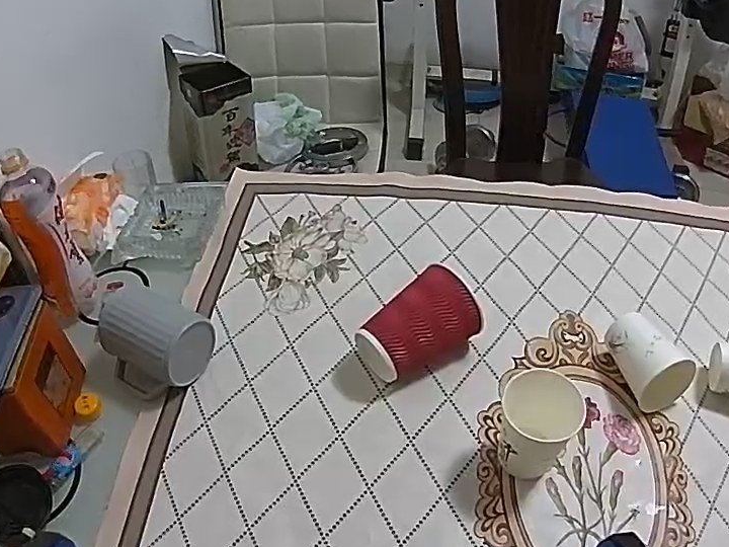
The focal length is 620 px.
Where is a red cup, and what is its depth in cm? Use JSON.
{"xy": [430, 319], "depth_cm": 59.5}
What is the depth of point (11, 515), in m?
0.555
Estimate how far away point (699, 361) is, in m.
0.615
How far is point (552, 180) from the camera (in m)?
1.391
